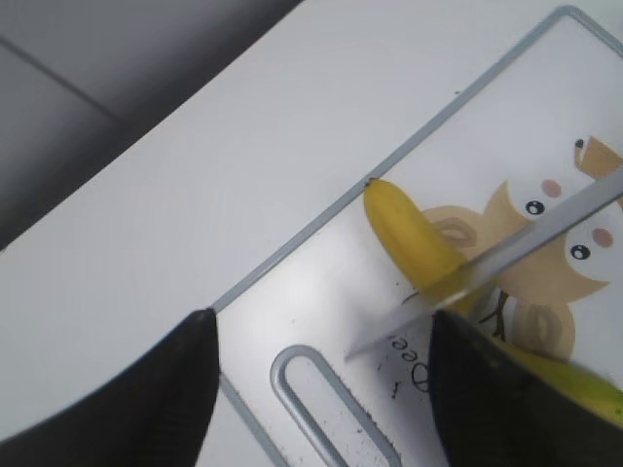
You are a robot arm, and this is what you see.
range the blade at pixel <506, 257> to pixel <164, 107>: 0.266 m
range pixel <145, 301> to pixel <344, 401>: 0.153 m
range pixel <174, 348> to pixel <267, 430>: 0.240 m
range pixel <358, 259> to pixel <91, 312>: 0.194 m
